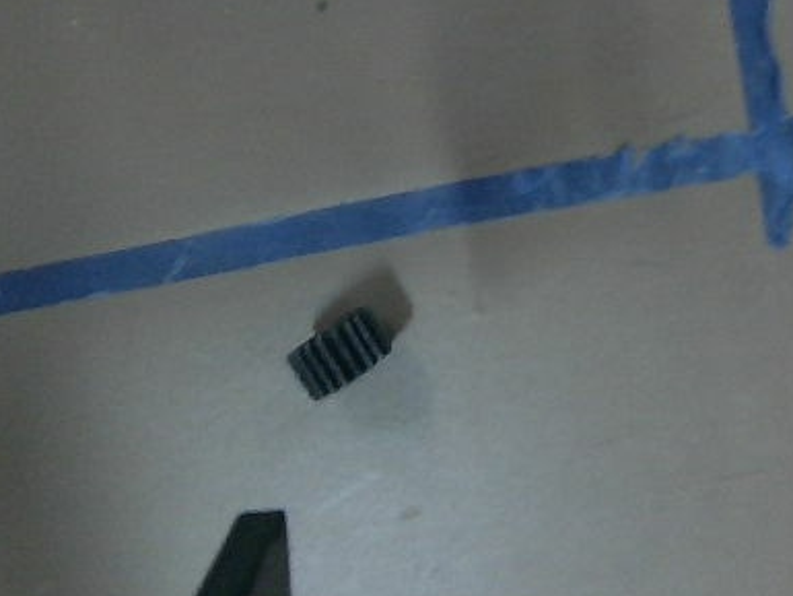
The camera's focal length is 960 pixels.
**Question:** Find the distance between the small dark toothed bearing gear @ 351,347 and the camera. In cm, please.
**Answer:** Estimated at 22.0 cm.

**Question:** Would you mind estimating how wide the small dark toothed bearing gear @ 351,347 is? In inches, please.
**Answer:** That'd be about 0.5 in.

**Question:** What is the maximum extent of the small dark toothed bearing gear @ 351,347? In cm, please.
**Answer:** 2.2 cm, roughly.

